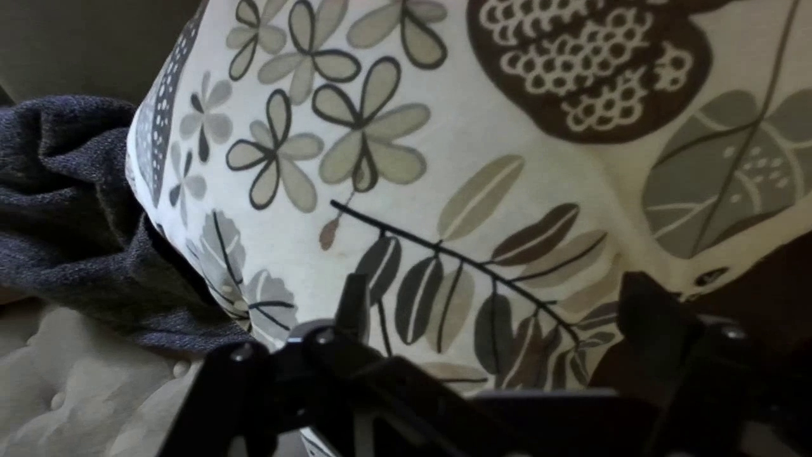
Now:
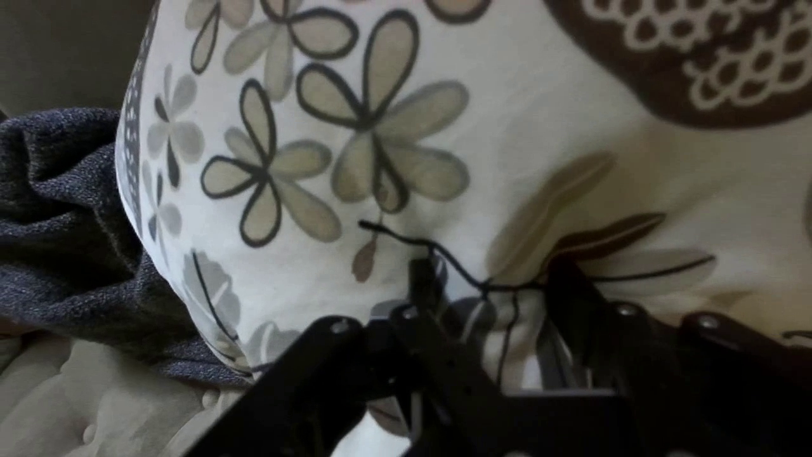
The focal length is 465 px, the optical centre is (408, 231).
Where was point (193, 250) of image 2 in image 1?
[213, 210]
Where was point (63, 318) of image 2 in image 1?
[53, 283]
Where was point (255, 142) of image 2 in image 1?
[272, 131]
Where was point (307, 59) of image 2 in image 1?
[323, 81]
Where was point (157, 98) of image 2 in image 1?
[194, 94]
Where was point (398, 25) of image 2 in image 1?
[388, 65]
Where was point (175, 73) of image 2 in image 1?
[213, 78]
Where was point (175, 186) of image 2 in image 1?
[204, 161]
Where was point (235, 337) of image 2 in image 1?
[239, 281]
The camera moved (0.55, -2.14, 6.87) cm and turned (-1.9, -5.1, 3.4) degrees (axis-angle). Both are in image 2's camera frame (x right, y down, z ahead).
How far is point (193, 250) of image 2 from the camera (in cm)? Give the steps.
In image 1: (213, 210)
Lens distortion: small
With the camera's turn undone = (213, 210) rotated by (1.9, 5.1, -3.4) degrees = (258, 206)
Parallax in x = 258 - 193 = 65 px
Pixels from centre = 258 - 408 = -150 px
Depth = (focal length · move right - pixels from centre · move ahead) / parallax = (465 · 0.55 - (-150) · 6.87) / 65 = (255.75 - (-1030.5)) / 65 = 1286.25 / 65 = 19.8 cm
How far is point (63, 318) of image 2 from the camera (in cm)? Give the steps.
In image 1: (53, 283)
Lens distortion: small
With the camera's turn undone = (53, 283) rotated by (1.9, 5.1, -3.4) degrees = (119, 283)
Parallax in x = 119 - 63 = 56 px
Pixels from centre = 119 - 408 = -289 px
Depth = (focal length · move right - pixels from centre · move ahead) / parallax = (465 · 0.55 - (-289) · 6.87) / 56 = (255.75 - (-1985.43)) / 56 = 2241.18 / 56 = 40.0 cm
